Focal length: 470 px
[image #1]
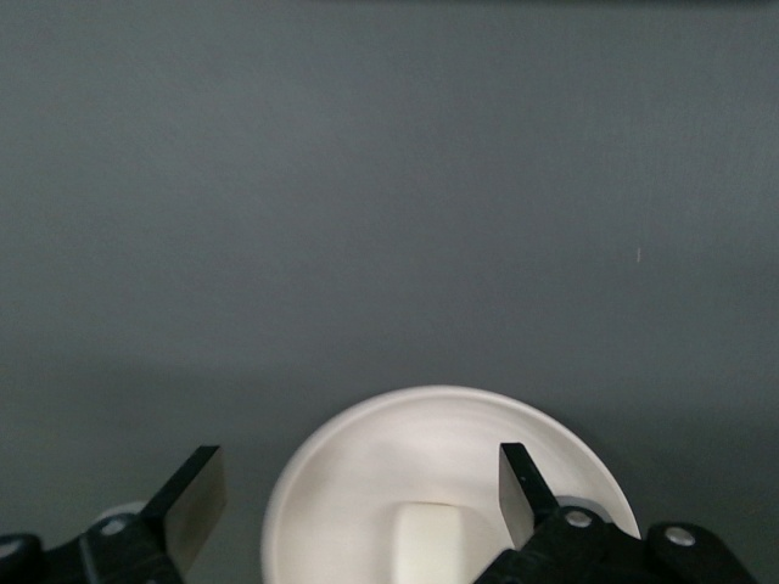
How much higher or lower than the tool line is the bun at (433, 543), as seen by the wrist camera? 0.086 m down.
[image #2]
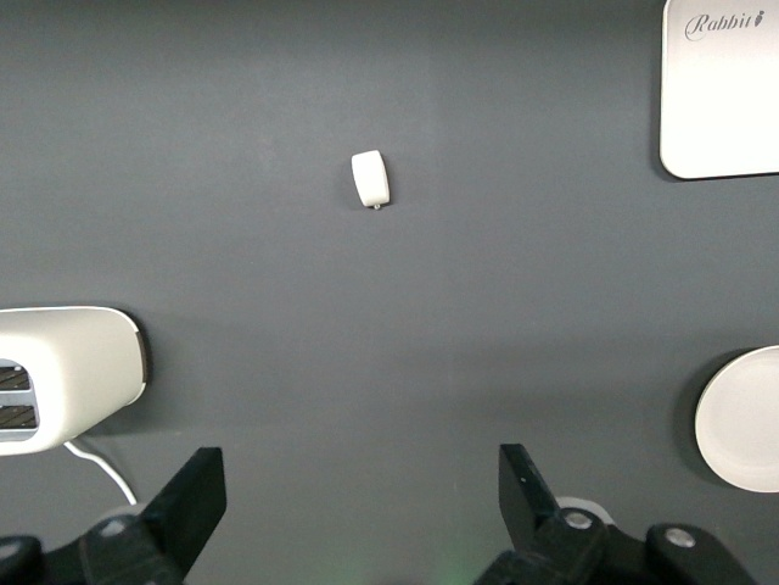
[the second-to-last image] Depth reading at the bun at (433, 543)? 0.265 m.
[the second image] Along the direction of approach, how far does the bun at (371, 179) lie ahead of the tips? 0.405 m.
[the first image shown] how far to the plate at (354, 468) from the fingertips 0.102 m.
